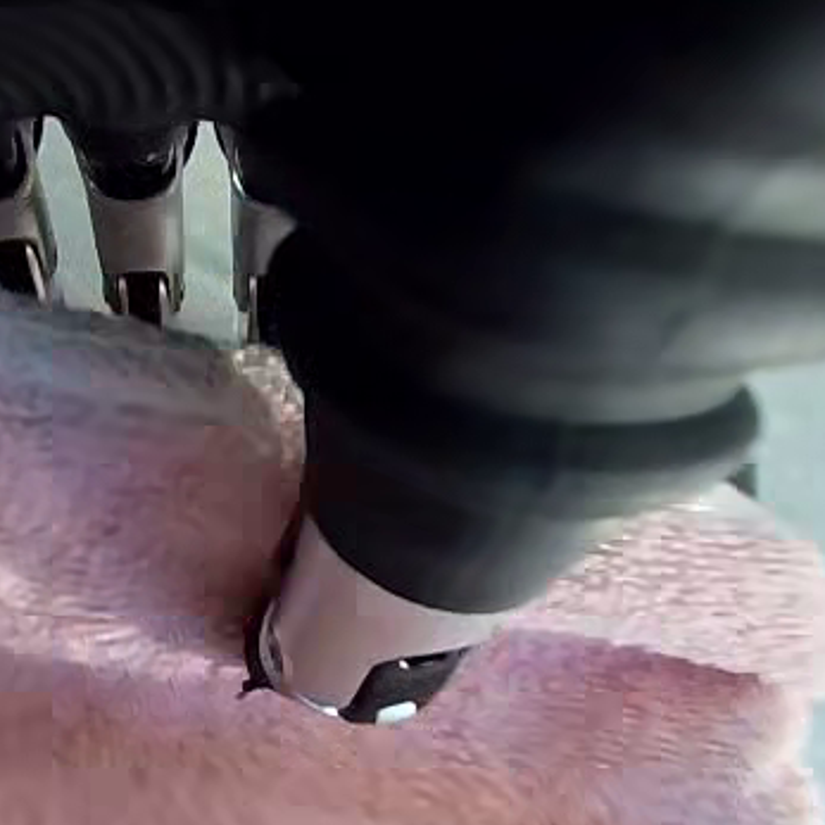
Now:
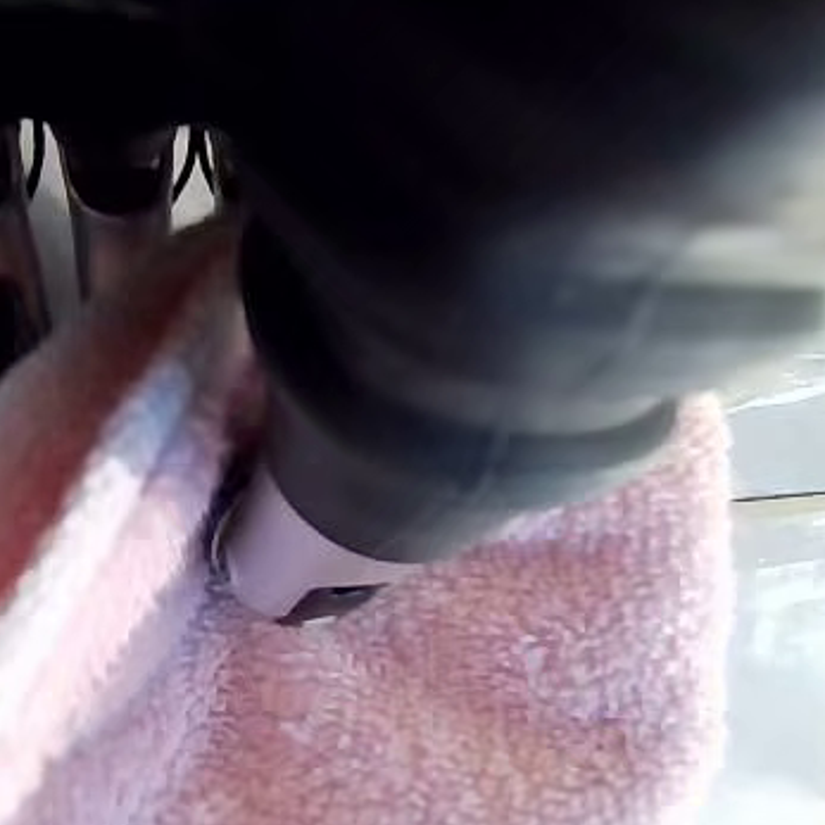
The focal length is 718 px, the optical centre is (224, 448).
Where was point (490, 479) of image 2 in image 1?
on the gripper
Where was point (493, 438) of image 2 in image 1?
on the gripper
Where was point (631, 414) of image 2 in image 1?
on the gripper
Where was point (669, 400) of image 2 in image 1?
on the gripper
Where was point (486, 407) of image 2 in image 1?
on the gripper
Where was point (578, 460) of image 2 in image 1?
on the gripper
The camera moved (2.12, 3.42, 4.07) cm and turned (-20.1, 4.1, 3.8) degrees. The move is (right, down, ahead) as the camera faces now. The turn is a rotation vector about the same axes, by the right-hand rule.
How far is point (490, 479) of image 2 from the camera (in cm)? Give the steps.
Match in image 1: it moves with the camera, so can't triangulate
Estimated depth ≈ 7.7 cm
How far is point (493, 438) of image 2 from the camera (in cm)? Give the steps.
Match in image 1: it moves with the camera, so can't triangulate
Estimated depth ≈ 7.5 cm
